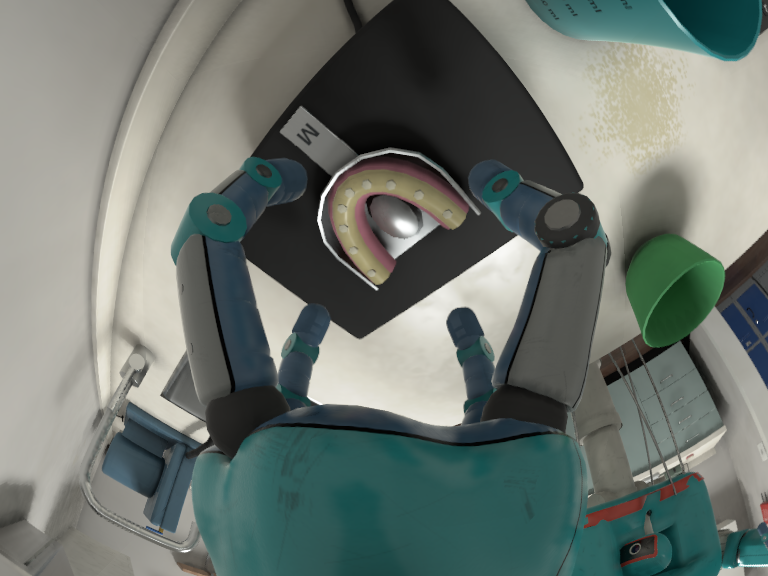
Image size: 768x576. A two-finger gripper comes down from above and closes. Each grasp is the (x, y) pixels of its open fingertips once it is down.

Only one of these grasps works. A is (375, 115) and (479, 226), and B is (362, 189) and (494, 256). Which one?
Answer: A

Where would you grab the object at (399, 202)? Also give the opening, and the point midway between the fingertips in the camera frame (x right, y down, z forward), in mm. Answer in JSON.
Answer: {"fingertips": [[329, 255], [451, 148]], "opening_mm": 90, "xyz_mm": [0, -42, 154]}

